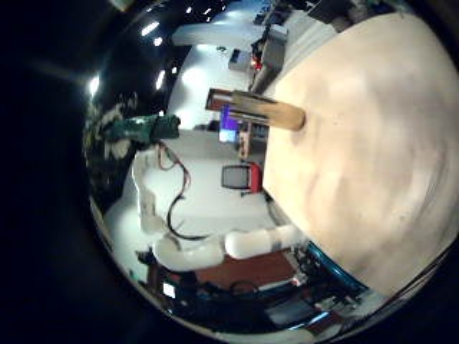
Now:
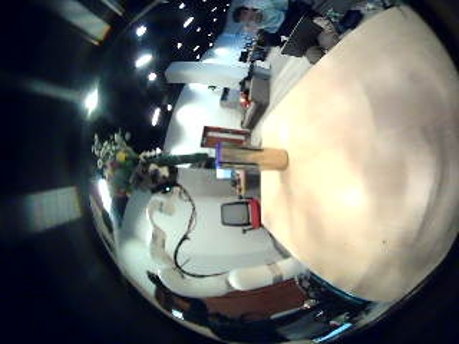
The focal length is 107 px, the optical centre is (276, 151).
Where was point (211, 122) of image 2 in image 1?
[217, 85]
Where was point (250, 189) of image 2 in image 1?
[253, 154]
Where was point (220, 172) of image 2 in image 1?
[223, 135]
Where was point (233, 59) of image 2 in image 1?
[246, 22]
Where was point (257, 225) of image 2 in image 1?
[256, 189]
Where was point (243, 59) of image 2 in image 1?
[257, 22]
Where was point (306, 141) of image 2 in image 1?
[329, 99]
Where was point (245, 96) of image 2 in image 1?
[257, 59]
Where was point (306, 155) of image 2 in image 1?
[327, 114]
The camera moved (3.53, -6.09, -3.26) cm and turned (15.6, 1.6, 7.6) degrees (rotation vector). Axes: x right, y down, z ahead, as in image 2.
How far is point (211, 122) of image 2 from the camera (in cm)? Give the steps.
Same point in image 1: (217, 85)
Lens distortion: too large to triangulate
Estimated depth ≈ 365.3 cm
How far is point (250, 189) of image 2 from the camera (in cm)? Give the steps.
Same point in image 1: (253, 154)
Lens distortion: small
With the camera's turn undone = (253, 154) rotated by (-15.6, -1.6, -7.6) degrees = (251, 188)
Disparity in x = 251 - 250 = 1 px, too small to triangulate
Estimated depth ≈ 245.0 cm
